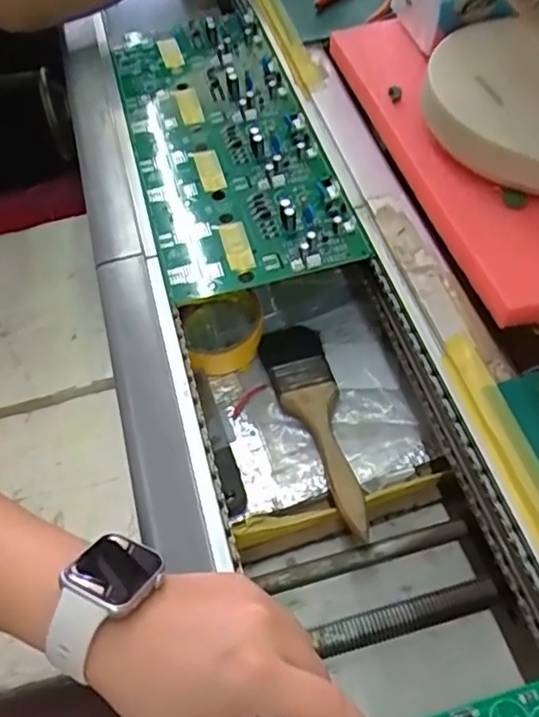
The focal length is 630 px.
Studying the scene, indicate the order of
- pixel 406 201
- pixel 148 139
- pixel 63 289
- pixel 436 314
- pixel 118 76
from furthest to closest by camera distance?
pixel 63 289
pixel 118 76
pixel 148 139
pixel 406 201
pixel 436 314

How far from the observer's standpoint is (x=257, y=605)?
0.918 feet

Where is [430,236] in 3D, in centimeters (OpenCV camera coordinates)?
(12.1, -9.1, 47.6)

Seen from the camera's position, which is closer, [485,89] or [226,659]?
[226,659]

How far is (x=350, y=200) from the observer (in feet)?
1.692

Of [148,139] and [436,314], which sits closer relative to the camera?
[436,314]

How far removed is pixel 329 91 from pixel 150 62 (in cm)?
19.2

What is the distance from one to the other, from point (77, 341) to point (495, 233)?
493mm

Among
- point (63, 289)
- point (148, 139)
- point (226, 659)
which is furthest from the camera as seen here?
point (63, 289)

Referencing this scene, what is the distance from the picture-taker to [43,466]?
2.127 ft

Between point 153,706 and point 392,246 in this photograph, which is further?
point 392,246

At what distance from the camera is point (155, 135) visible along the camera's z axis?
0.573 m

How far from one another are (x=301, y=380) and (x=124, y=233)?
0.184 m

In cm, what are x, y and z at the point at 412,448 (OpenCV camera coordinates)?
(11.0, 6.9, 48.3)

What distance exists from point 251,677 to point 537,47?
46.9 centimetres

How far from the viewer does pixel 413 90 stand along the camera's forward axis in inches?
20.61

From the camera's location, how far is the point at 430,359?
0.431 m

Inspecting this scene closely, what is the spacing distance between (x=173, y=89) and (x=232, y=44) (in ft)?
0.264

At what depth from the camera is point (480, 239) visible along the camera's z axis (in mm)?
438

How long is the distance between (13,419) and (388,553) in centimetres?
44.2

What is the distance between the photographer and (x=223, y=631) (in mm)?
269

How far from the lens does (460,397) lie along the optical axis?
41.1 cm

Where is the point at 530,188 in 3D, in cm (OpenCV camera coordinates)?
(18.7, -12.2, 45.6)
